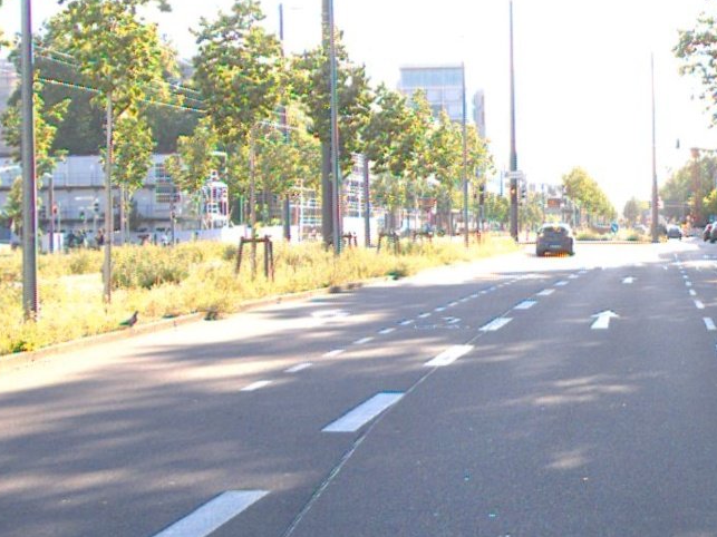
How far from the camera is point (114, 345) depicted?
23.1 meters

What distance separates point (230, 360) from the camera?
68.1 ft

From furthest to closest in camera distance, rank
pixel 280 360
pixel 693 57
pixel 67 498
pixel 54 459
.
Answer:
pixel 693 57
pixel 280 360
pixel 54 459
pixel 67 498

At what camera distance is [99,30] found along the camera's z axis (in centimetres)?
2581

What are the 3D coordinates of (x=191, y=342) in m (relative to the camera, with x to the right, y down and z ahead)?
(-2.15, 0.91, 24.12)

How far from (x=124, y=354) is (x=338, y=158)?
2549 centimetres

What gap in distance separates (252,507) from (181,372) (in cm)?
932

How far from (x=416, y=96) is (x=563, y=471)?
2212 inches

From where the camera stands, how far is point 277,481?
11.2m

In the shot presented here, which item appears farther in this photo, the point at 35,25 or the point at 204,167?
the point at 204,167

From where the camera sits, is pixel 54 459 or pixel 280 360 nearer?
pixel 54 459

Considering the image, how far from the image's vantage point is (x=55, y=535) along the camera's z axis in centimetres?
962

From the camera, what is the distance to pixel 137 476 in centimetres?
1162

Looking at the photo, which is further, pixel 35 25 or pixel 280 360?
pixel 35 25

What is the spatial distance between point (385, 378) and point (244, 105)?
18.3 m

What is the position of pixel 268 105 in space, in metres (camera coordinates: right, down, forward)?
(-1.72, -3.04, 35.68)

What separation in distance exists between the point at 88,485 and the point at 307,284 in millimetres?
25596

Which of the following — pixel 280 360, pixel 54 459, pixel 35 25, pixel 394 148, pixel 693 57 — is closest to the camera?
pixel 54 459

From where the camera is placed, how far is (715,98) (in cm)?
7687

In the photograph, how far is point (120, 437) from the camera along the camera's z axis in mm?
13842

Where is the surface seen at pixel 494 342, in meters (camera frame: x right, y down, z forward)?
(1.76, 0.93, 23.36)

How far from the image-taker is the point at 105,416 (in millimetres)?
15373

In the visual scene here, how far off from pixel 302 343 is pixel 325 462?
1152 centimetres
